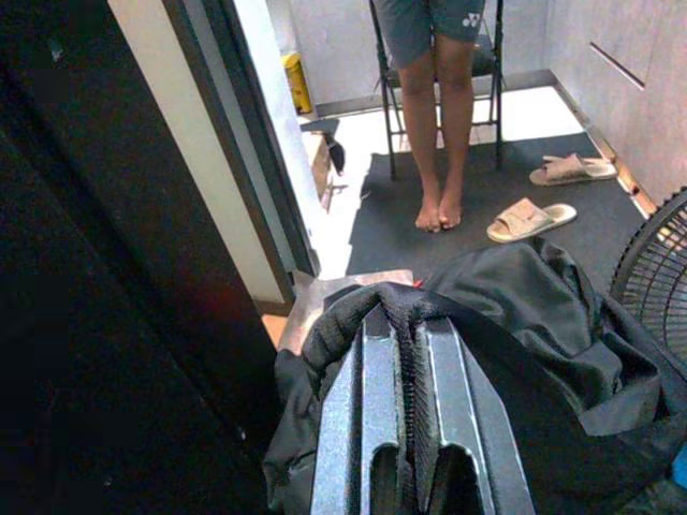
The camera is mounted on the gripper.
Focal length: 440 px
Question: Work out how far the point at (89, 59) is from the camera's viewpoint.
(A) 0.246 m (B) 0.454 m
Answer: (A)

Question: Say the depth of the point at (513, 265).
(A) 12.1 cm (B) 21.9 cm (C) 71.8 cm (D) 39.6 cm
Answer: (D)

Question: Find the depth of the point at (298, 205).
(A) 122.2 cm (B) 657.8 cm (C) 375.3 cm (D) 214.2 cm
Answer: (A)

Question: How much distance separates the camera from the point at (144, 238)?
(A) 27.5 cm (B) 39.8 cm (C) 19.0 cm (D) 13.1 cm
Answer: (A)

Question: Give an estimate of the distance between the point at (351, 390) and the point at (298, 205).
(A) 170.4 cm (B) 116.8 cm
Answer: (B)

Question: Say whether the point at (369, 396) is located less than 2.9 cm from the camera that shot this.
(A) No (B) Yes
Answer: (A)

